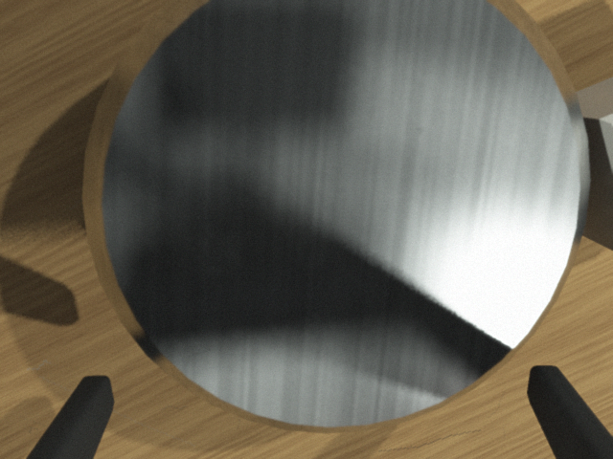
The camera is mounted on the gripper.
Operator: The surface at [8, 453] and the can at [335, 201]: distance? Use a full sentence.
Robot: The estimated distance from the can at [335, 201] to the surface at [8, 453] is 10.5 cm.
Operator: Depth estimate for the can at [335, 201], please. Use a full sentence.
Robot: From the viewpoint of this photo, the can at [335, 201] is 9.3 cm away.
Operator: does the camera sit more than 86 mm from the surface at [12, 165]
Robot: yes
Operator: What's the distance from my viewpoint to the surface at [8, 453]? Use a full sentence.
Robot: The estimated depth of the surface at [8, 453] from the camera is 13.8 cm.
